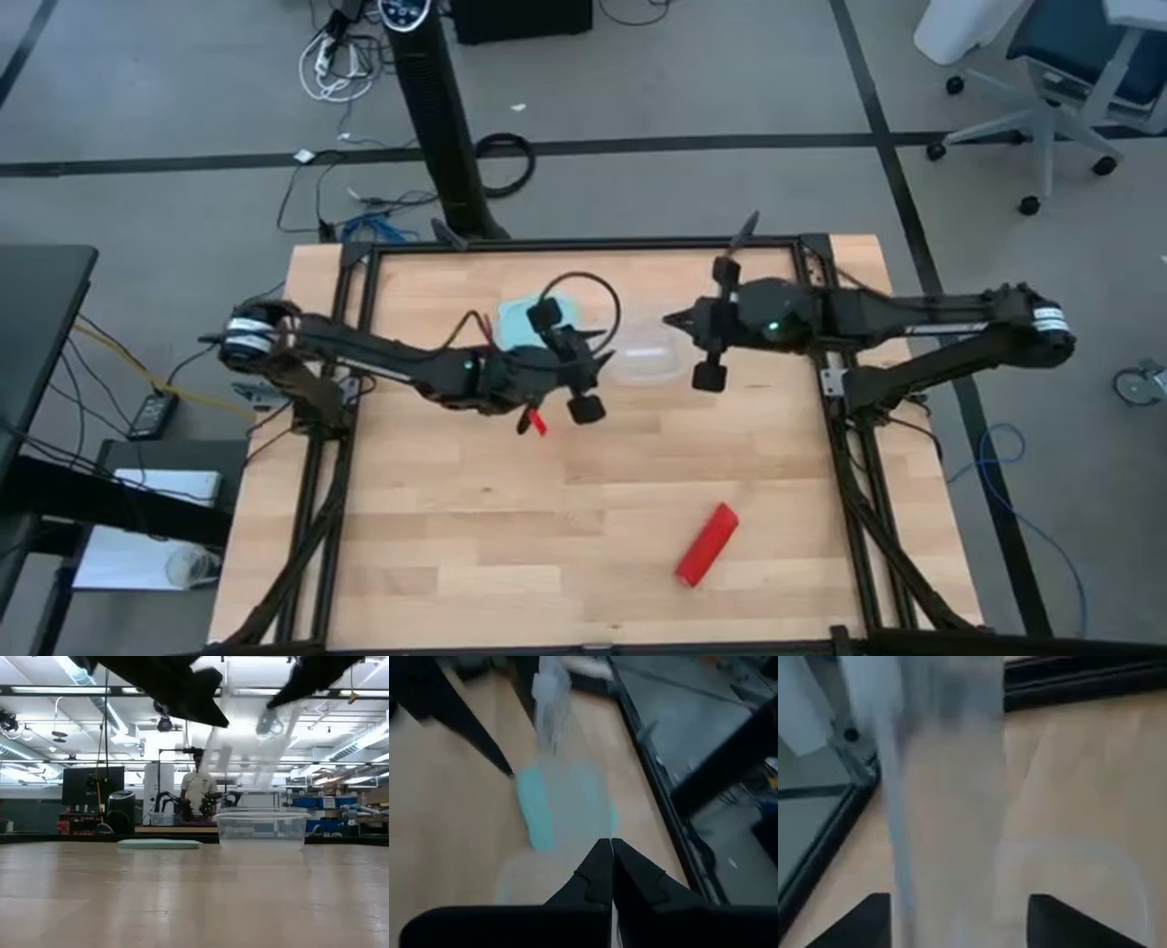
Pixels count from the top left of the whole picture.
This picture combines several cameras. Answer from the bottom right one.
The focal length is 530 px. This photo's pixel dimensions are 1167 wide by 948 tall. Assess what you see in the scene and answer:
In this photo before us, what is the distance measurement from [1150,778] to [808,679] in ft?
7.219

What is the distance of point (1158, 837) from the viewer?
0.372m

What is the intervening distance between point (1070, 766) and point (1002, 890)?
135 millimetres

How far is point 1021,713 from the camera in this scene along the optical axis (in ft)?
1.819

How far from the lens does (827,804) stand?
6.891ft

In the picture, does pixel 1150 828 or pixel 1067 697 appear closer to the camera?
pixel 1150 828

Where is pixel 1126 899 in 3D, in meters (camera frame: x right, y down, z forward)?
(0.098, 0.063, 0.344)

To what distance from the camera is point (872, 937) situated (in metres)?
0.081

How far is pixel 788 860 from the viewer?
1901 mm

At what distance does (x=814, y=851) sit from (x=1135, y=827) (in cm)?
28.0

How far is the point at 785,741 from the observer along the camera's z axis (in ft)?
8.179

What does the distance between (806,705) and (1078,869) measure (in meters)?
2.216

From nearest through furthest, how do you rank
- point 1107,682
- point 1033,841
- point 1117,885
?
1. point 1117,885
2. point 1033,841
3. point 1107,682

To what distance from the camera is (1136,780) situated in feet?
1.386

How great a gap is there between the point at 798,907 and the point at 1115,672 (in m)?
0.365

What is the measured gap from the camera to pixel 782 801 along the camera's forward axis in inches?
88.93

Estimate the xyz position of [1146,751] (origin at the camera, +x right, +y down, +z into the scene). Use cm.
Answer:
(13.9, -4.1, 44.2)

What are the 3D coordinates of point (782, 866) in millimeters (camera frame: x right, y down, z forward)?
(-717, 240, 1899)

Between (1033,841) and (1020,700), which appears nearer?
(1033,841)

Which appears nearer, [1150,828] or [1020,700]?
[1150,828]

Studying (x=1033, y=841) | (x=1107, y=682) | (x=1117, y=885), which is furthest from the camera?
(x=1107, y=682)

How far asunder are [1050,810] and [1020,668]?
22.0 cm

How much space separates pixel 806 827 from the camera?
2.040 metres
